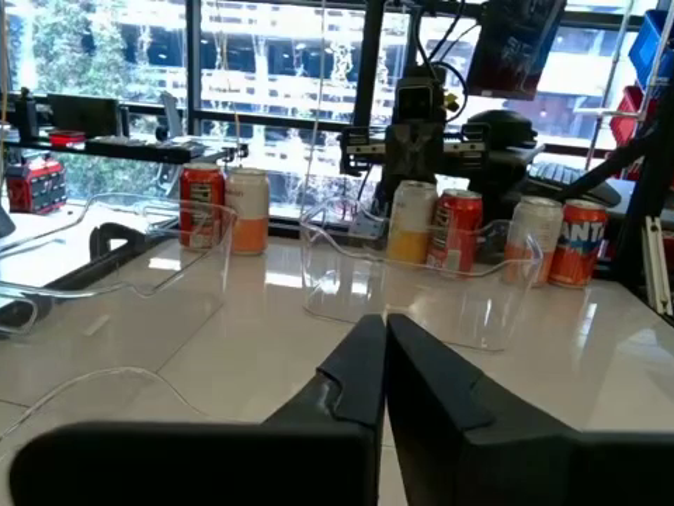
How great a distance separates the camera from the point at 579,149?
134.71 inches

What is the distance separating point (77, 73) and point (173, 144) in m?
1.46

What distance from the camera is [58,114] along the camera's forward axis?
7.172ft

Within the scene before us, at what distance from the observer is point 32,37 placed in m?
2.95

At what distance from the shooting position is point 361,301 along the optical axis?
1.762 ft

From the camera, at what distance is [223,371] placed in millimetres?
390

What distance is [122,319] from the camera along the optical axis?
344mm

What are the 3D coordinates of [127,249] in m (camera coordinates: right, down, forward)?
(-0.291, -0.005, 0.621)

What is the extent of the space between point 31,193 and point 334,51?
2503 mm

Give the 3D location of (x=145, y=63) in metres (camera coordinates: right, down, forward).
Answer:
(-1.346, -1.324, 3.156)

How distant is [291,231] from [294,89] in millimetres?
2817

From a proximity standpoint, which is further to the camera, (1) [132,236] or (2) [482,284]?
(1) [132,236]

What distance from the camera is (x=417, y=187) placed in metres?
0.57

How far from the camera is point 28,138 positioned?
2.15 m

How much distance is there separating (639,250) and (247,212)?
596mm

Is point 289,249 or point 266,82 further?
point 266,82

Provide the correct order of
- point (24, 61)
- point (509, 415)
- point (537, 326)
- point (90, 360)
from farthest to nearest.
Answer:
point (24, 61)
point (537, 326)
point (90, 360)
point (509, 415)

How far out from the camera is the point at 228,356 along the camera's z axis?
16.30 inches

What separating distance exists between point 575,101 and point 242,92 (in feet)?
8.02

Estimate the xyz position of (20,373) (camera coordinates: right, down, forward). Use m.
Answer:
(-0.242, 0.092, 0.338)

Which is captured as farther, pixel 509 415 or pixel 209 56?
pixel 209 56

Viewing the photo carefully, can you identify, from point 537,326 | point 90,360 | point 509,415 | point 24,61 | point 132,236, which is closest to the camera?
point 509,415

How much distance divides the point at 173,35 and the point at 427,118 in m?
3.17
